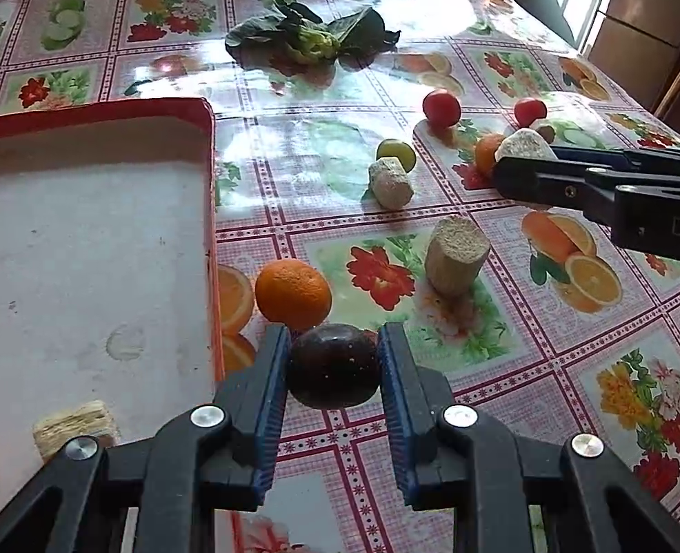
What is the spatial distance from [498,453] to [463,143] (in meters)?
0.30

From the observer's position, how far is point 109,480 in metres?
0.07

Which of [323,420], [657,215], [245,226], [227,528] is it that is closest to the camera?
[657,215]

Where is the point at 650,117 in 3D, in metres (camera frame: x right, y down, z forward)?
(0.411, -0.194, 0.419)

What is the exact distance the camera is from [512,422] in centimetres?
18.9

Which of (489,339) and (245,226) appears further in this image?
(245,226)

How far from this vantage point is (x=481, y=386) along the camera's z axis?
0.20 m

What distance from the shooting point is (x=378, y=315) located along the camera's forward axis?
217mm

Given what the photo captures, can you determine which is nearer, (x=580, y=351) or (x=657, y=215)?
(x=657, y=215)

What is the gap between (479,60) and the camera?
42.2 centimetres

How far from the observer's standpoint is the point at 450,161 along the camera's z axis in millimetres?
311

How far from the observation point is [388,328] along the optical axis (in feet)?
0.39

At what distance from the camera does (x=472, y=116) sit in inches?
14.26

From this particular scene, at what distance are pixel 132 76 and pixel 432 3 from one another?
1.315ft

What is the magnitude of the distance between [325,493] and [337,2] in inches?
19.67

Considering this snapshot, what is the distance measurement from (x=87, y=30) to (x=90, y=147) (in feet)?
0.64

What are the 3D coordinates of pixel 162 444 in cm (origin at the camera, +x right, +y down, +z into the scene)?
(-3.3, 3.3, 7.2)

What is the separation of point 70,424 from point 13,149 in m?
0.23

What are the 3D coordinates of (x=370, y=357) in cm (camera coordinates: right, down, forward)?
(0.9, 2.3, 11.7)

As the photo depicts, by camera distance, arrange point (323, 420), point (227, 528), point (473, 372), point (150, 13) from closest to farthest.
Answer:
point (227, 528)
point (323, 420)
point (473, 372)
point (150, 13)

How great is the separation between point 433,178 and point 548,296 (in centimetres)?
11.7

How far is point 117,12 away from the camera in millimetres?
342

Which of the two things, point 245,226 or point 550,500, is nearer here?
point 550,500
